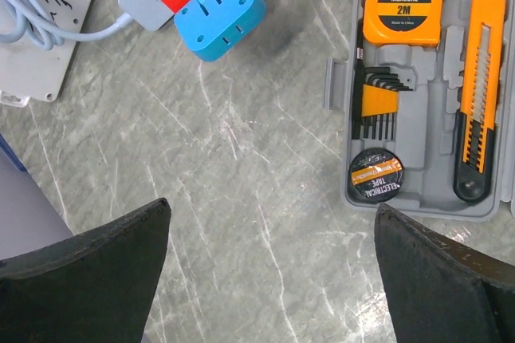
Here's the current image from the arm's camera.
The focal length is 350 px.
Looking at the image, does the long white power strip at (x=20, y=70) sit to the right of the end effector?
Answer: no
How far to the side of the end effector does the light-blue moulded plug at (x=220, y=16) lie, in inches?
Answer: left 1.7 inches
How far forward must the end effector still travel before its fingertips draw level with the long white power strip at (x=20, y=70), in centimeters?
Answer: 20.6 centimeters
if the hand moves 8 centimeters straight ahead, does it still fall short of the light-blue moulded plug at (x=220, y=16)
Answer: yes
